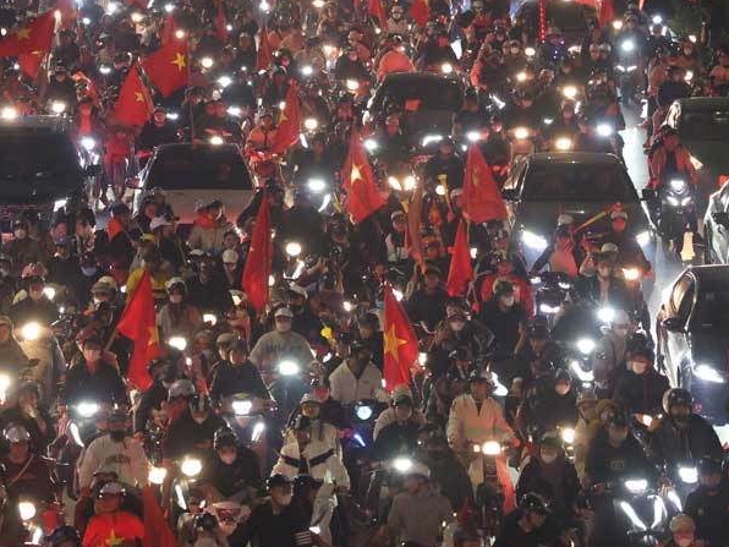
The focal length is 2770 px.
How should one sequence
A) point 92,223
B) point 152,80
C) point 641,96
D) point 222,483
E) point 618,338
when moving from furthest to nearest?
point 641,96 > point 152,80 > point 92,223 > point 618,338 > point 222,483

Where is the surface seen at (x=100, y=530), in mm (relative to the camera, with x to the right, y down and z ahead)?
(-1301, 1268, 13657)

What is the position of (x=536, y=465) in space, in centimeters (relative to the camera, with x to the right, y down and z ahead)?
(92, 103, 1488)

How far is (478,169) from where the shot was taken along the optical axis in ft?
74.8

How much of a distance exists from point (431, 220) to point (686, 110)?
665cm

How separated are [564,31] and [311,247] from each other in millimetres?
15405

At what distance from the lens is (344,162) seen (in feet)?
82.0

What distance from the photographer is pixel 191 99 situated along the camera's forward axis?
27.6 meters

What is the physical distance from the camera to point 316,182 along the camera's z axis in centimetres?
2494

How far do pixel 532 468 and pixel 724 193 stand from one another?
32.3 ft

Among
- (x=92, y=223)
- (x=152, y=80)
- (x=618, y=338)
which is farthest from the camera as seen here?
(x=152, y=80)

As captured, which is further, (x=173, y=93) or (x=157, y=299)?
(x=173, y=93)

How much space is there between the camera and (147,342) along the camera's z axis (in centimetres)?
1796

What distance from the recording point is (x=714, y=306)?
1943 centimetres

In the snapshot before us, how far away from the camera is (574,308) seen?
739 inches

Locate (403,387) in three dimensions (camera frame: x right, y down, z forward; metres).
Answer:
(0.22, 0.65, 15.83)

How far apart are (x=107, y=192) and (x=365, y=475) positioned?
12307 mm

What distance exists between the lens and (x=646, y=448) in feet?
51.4

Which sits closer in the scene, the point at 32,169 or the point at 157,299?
the point at 157,299

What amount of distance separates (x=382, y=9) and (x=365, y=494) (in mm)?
21599

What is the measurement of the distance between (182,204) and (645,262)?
5185 millimetres

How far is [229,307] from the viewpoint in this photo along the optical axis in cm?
1952

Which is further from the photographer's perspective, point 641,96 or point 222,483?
point 641,96
